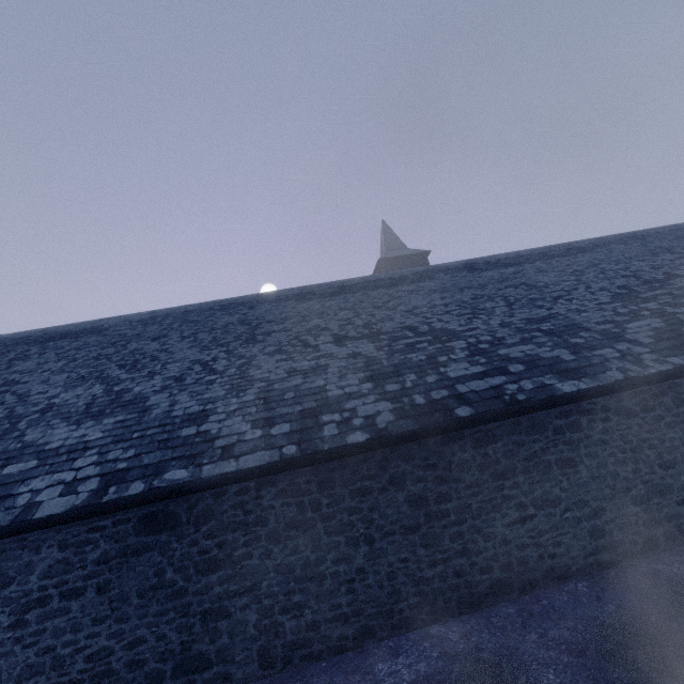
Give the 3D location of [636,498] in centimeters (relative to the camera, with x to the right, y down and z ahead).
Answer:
(525, 279, 609)

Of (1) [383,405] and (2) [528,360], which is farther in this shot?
(2) [528,360]

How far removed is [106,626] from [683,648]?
7228 mm

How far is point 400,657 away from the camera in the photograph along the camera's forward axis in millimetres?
4734

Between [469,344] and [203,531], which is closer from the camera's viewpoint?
[203,531]

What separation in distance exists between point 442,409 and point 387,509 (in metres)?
2.00

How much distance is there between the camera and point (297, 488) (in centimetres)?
570

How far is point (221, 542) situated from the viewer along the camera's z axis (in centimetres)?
539

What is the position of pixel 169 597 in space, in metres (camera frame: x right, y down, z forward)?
(-2.59, 3.84, 5.13)

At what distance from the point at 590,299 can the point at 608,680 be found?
922cm

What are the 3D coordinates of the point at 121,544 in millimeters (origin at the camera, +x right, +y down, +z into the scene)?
(-3406, 3125, 5277)

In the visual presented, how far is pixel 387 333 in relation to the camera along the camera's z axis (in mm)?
9430

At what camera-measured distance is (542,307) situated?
1005 centimetres

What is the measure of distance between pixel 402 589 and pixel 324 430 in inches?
109

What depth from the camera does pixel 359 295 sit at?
12.8 meters

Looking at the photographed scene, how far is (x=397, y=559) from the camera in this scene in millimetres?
5520

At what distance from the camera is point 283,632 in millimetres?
5125

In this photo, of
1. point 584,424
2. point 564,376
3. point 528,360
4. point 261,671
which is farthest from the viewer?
point 528,360

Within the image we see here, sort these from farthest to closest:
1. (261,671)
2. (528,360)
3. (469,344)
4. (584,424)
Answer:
(469,344), (528,360), (584,424), (261,671)

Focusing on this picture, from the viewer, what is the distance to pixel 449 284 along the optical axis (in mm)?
12922

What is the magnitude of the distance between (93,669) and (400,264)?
25.7m

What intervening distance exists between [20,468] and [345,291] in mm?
10305

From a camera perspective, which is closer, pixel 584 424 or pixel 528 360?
pixel 584 424
